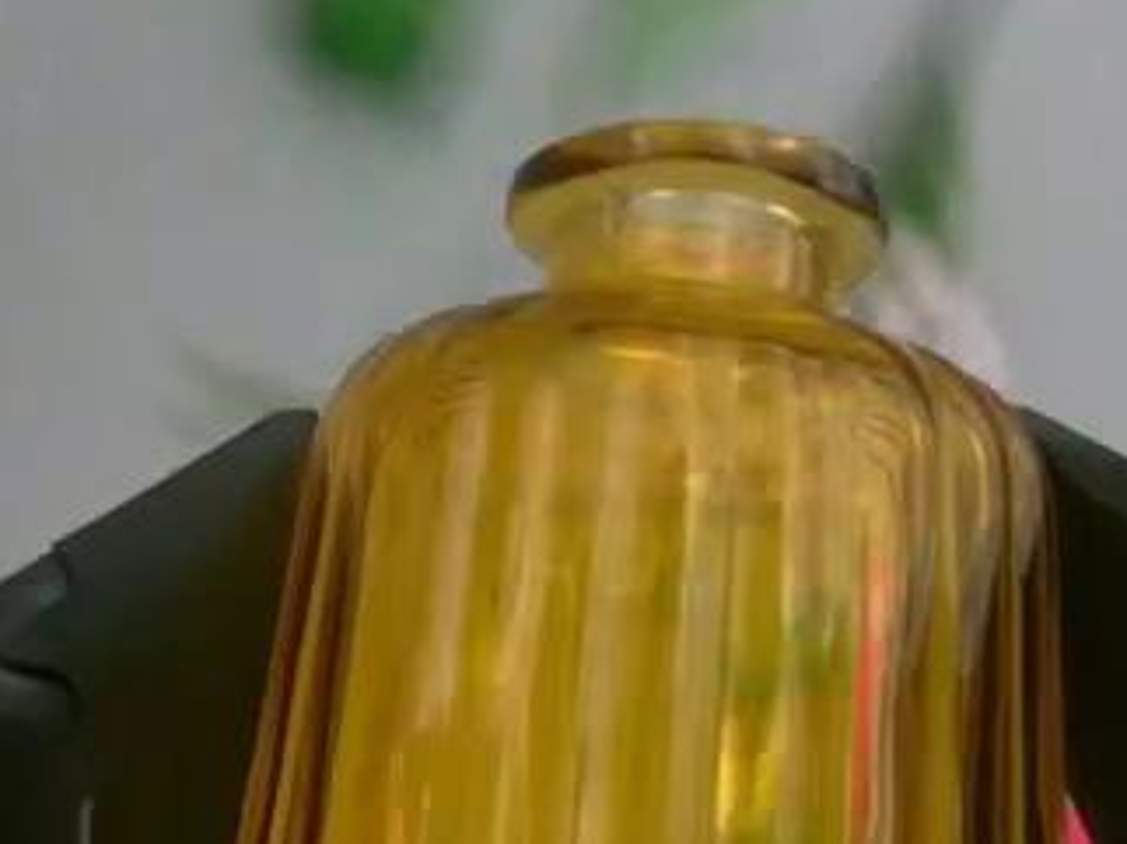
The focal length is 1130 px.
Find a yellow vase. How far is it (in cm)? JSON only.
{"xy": [663, 635], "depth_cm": 6.8}
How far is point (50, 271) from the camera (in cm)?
33.6
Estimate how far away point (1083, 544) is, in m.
0.087
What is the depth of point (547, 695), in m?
0.067
